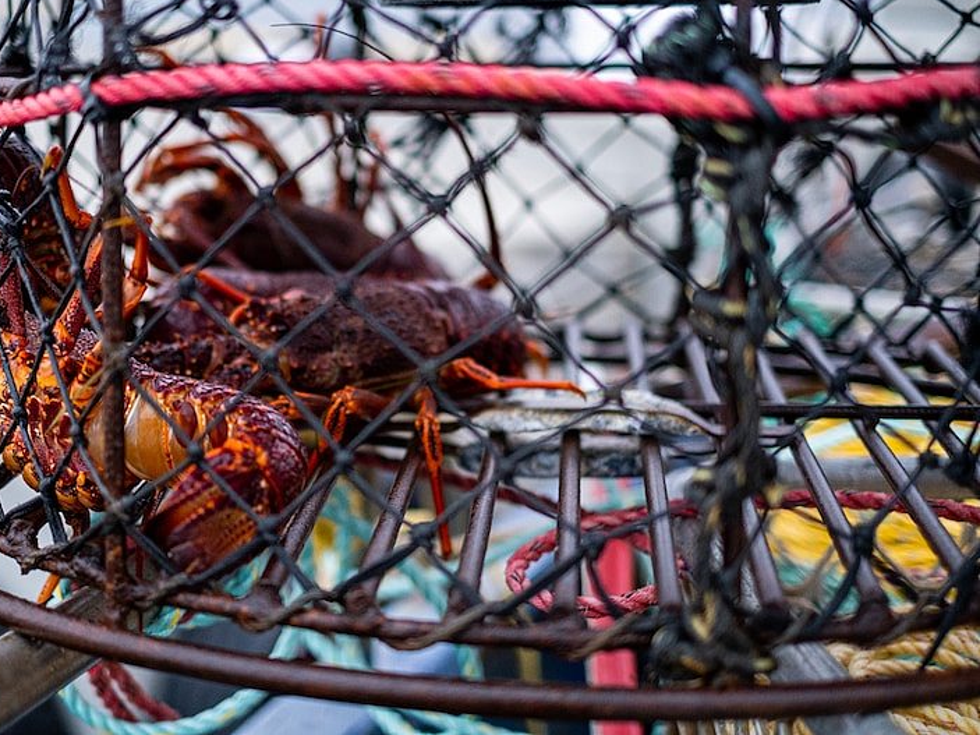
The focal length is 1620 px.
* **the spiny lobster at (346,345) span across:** 4.4 inches
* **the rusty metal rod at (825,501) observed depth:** 34.3 inches
